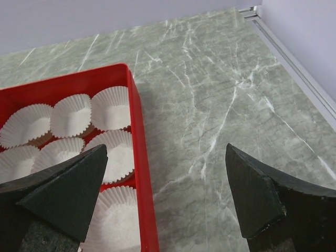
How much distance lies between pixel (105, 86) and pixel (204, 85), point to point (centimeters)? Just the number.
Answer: 15.7
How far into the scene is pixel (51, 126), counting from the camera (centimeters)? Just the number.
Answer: 28.5
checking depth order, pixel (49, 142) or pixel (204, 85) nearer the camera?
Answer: pixel (49, 142)
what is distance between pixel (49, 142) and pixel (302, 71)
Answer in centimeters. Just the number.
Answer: 41.7
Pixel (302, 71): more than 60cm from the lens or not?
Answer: No
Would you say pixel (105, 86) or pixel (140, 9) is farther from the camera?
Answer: pixel (140, 9)
